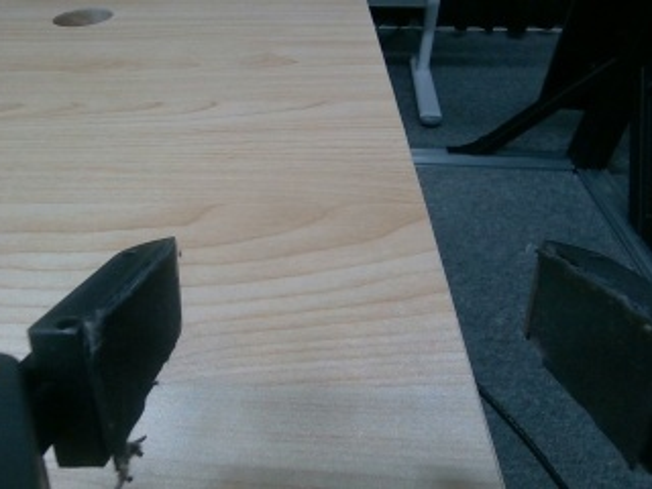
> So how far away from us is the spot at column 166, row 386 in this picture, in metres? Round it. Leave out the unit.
0.13
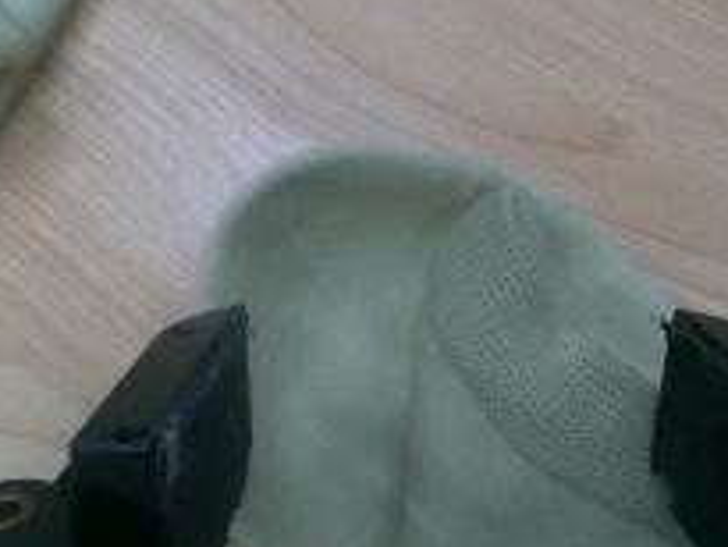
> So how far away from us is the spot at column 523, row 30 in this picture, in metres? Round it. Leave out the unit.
0.16
